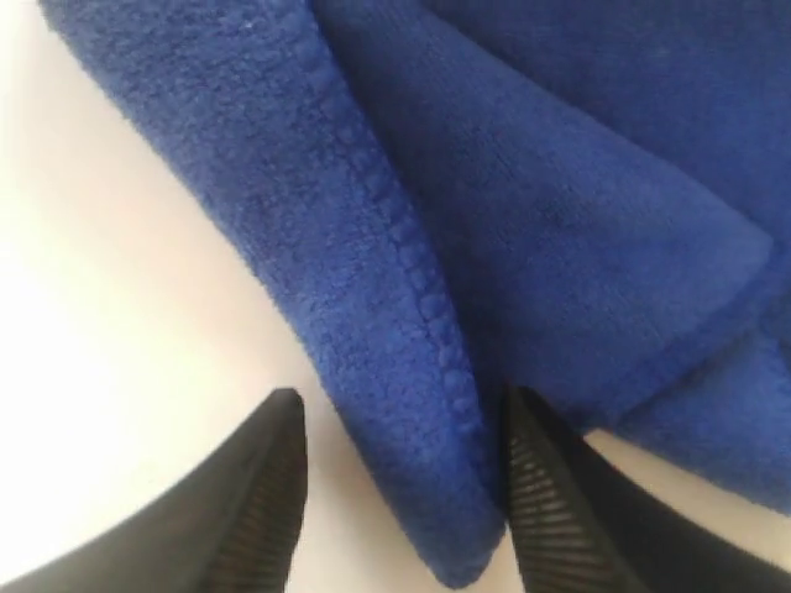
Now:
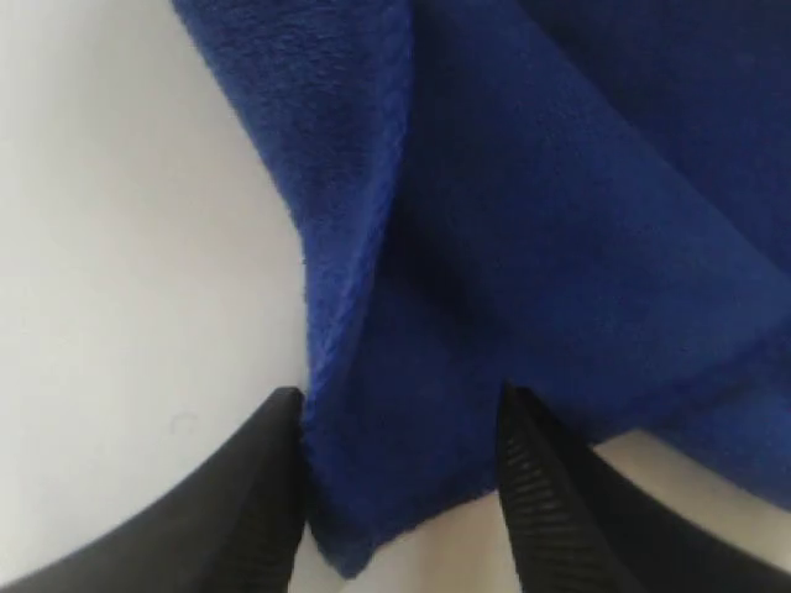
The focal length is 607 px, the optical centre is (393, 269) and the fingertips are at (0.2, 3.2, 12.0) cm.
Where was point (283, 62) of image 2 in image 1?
[187, 96]
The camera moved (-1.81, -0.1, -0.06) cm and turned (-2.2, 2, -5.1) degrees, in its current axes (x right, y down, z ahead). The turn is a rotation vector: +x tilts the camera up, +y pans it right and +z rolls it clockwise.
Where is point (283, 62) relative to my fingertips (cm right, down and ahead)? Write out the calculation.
Match in image 1: (187, 96)
Lens distortion: small
Corrected for the turn = (187, 96) rotated by (2.2, -2, 5.1) degrees = (178, 49)
Shift in x = 178 - 283 = -105 px
Pixels from centre = 178 - 393 = -215 px
Depth = (focal length · move right - pixels from centre · move ahead) / shift = (607 · (-1.81) - (-215) · (-0.06)) / (-105) = (-1098.67 - 12.9) / (-105) = -1111.57 / (-105) = 10.6 cm
Right of the camera = (x - centre x) · depth / focal length = (283 - 393) · 10.6 / 607 = -1.9 cm
Down from the camera = (y - centre y) · depth / focal length = (62 - 269) · 10.6 / 607 = -3.6 cm
Offset = (right, down, depth) - fingertips = (-1.9, -3.6, 10.6) - (0.2, 3.2, 12.0) = (-2.1, -6.8, -1.4) cm
Between the fingers? no
